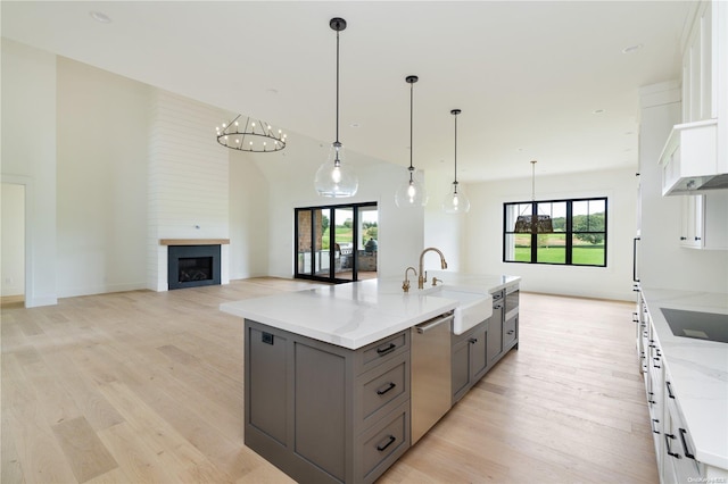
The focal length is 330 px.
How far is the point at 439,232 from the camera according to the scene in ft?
26.2

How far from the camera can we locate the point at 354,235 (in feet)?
29.6

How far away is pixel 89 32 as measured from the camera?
2.56 meters

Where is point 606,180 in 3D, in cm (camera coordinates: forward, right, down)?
(731, 533, -136)

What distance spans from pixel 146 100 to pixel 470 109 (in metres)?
7.65

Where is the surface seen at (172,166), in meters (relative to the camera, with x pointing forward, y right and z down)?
(7.80, -4.49, -1.77)

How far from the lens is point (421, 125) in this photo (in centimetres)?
459

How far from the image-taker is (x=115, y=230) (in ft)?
24.7

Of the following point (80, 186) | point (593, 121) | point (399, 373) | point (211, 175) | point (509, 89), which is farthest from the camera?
point (211, 175)

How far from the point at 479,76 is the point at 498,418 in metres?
3.00

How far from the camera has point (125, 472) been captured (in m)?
1.91

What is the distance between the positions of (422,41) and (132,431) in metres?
3.58

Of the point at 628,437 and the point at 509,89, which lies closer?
the point at 628,437

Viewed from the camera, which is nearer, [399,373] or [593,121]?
[399,373]

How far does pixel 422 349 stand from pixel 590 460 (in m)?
1.22

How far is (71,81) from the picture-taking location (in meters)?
6.80

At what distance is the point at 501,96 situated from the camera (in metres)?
3.62

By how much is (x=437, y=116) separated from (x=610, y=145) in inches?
130

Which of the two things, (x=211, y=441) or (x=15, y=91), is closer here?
(x=211, y=441)

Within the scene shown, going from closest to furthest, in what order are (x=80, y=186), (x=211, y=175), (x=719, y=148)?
(x=719, y=148)
(x=80, y=186)
(x=211, y=175)

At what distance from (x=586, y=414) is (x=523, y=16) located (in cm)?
298

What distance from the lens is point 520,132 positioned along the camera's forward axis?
4.81m

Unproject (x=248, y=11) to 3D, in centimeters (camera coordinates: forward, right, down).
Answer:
(231, -80, -160)
